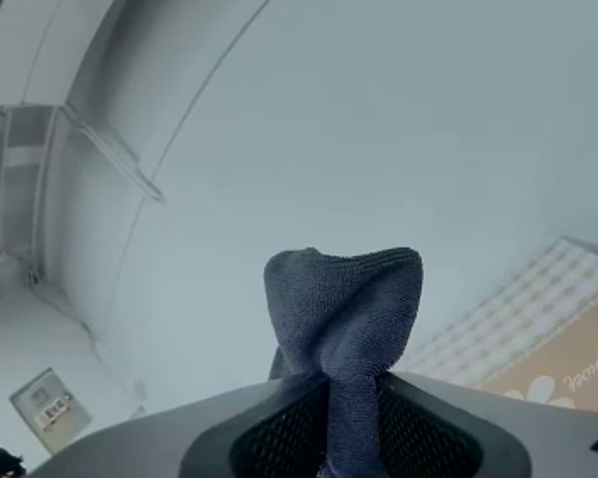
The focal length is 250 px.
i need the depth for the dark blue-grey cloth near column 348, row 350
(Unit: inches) About 3.7 inches.
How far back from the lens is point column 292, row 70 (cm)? Roughly 86.4 centimeters.
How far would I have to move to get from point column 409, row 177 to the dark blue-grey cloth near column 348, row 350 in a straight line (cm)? Close to 84.7 centimeters.
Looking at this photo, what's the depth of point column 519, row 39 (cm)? Looks like 54.4 centimeters.
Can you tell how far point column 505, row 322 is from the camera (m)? 0.587 meters or so.
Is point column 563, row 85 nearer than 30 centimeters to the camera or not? no
